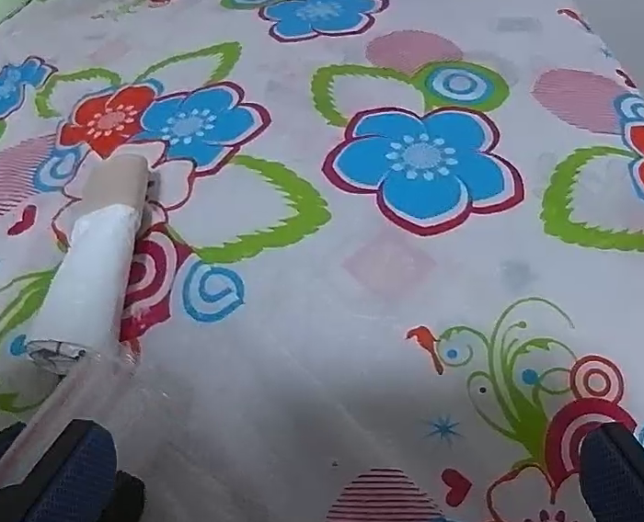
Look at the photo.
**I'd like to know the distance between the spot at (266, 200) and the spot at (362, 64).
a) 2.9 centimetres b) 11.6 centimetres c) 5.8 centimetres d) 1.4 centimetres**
b) 11.6 centimetres

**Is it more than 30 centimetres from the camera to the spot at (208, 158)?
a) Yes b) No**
b) No

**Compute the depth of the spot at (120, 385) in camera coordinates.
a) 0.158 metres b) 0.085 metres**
a) 0.158 metres

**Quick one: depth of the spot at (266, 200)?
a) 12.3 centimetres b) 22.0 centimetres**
b) 22.0 centimetres

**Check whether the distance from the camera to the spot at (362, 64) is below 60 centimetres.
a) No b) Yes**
b) Yes

